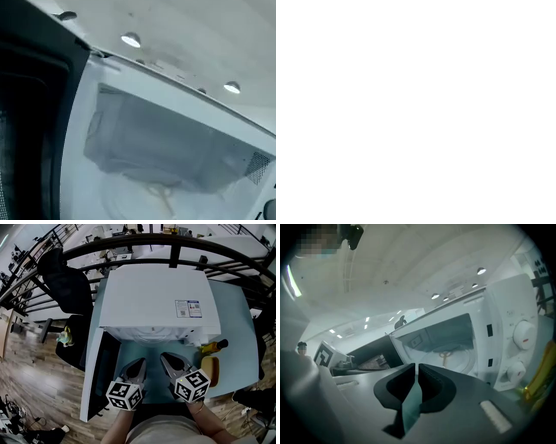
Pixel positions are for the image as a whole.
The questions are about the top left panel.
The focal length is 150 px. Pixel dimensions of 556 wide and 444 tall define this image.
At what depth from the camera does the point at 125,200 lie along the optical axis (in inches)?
10.01

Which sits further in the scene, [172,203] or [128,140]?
[128,140]

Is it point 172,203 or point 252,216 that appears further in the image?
point 172,203

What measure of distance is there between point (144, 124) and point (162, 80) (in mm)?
274

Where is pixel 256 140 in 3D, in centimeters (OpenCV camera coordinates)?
(15.7, 3.6, 16.2)

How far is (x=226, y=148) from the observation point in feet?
1.054

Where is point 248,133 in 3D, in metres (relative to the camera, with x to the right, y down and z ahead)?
(0.140, 0.026, 0.162)

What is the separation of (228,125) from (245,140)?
37mm

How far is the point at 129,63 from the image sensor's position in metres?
0.165

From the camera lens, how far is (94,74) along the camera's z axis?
0.548ft

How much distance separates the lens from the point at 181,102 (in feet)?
0.543

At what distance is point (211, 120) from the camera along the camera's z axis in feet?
0.541

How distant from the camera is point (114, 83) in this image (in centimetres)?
16.8

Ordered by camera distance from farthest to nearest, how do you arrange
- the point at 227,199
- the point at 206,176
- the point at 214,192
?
the point at 206,176 → the point at 214,192 → the point at 227,199

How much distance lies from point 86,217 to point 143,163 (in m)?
0.259

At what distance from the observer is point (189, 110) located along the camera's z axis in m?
0.165

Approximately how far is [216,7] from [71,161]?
11.625ft
